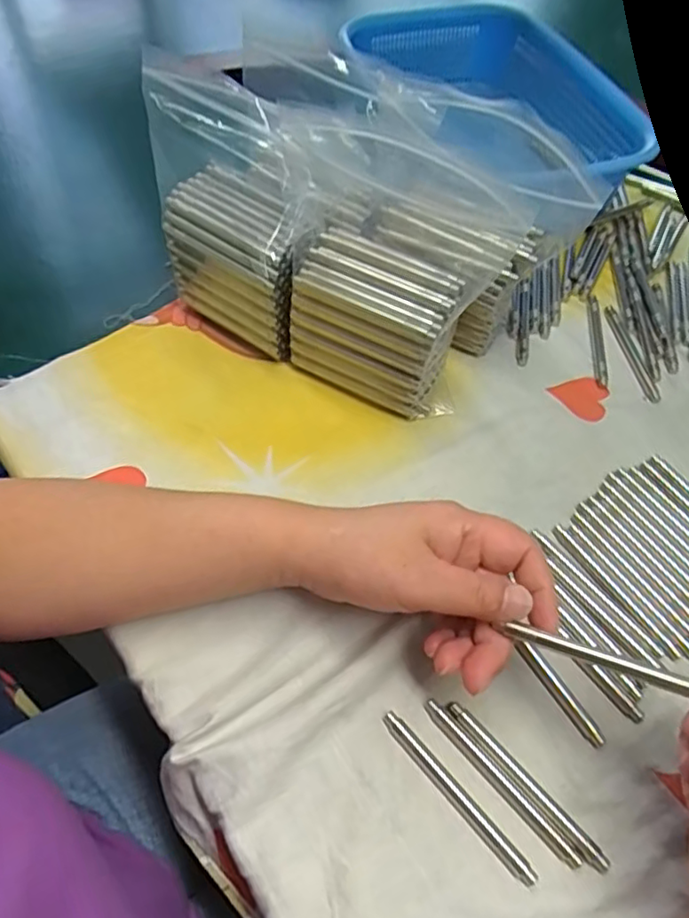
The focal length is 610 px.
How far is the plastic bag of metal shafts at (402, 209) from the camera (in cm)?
40.9
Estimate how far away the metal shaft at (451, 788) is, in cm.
29.4
